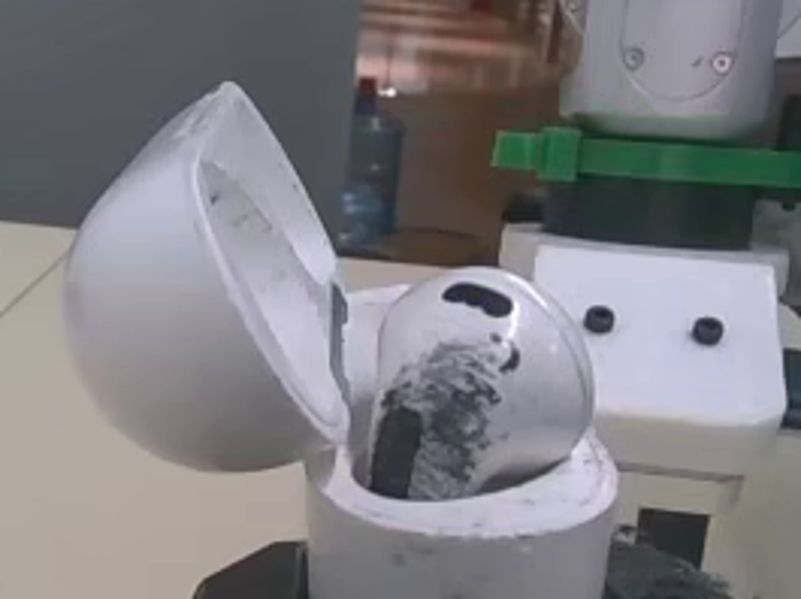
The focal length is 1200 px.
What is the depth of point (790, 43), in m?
0.230
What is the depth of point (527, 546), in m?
0.071
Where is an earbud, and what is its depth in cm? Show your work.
Position in the image: (485, 391)
Endpoints: (482, 270), (482, 491)
Size in pixels = 491 - 270 = 221 px
True size ≈ 1.4 cm
Depth = focal length * true size / size in pixels = 1200 * 1.4 / 221 = 7.6 cm
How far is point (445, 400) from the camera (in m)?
0.075
